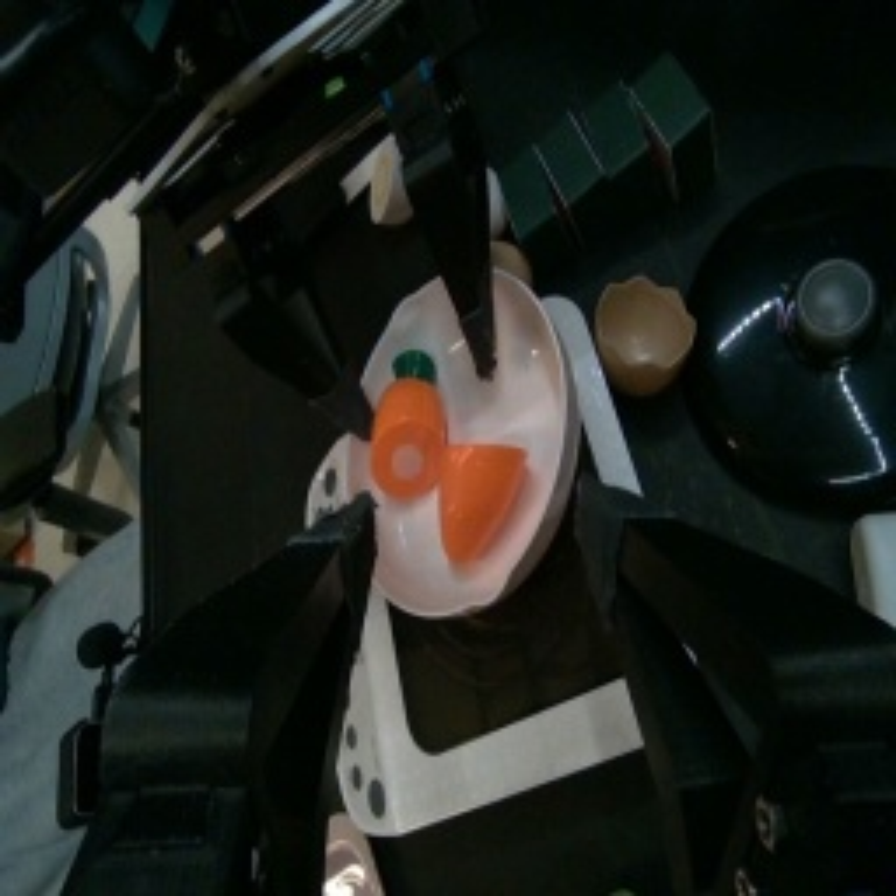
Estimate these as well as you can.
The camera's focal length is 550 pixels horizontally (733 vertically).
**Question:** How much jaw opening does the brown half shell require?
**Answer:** 36mm

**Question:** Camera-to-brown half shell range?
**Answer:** 212mm

